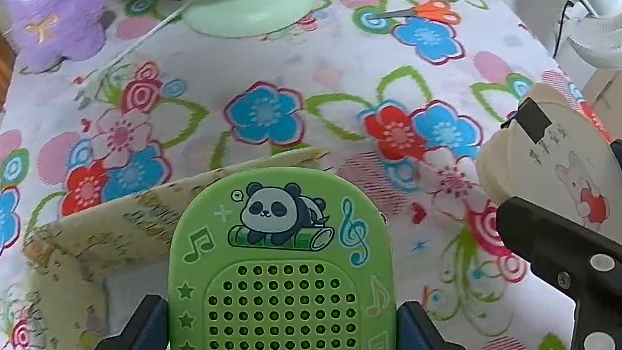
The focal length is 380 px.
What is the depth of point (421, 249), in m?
0.282
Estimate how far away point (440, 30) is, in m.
0.389
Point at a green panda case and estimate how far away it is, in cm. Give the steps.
Position in the image: (280, 283)
Edge pixels: (169, 309), (394, 301)
Apparent span = √((394 - 169)² + (309 - 301)²) = 225 px
Physical span ≈ 7.2 cm
Distance from the camera = focal length × physical span / apparent span = 380 × 7.2 / 225 = 12.2 cm
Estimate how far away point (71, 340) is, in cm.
20.2
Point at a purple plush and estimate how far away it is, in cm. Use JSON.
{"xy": [56, 7], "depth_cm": 33.8}
